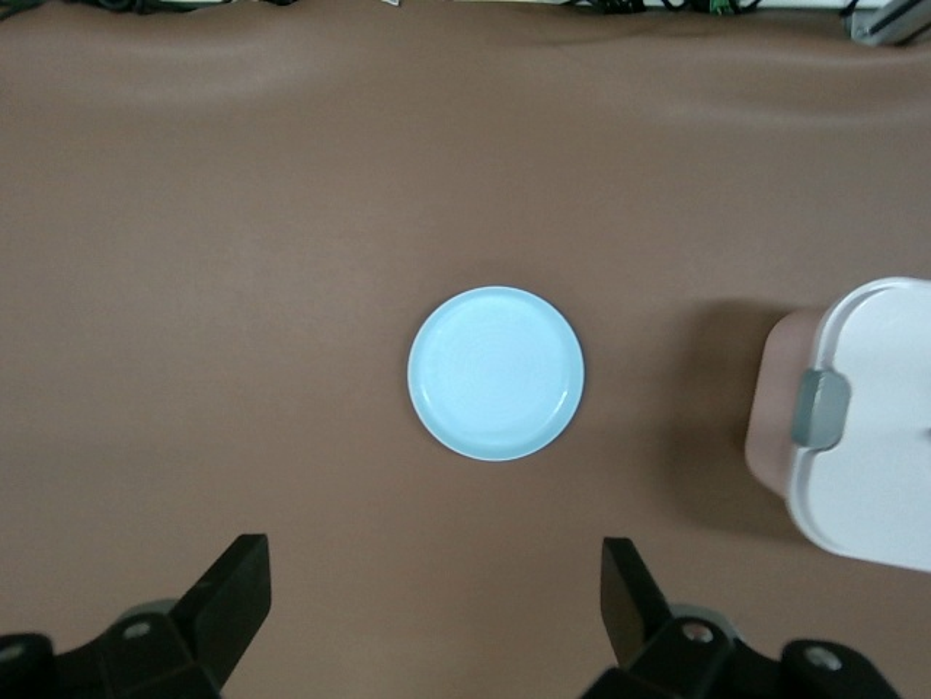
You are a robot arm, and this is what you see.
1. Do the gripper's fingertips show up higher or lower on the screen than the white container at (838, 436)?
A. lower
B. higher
A
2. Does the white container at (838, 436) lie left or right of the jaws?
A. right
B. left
A
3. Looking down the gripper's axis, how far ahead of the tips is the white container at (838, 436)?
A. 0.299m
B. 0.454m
A
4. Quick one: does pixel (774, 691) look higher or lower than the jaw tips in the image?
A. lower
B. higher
A
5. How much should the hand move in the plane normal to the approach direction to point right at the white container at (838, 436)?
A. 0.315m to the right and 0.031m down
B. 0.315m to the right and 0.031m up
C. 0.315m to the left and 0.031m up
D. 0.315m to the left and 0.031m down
A
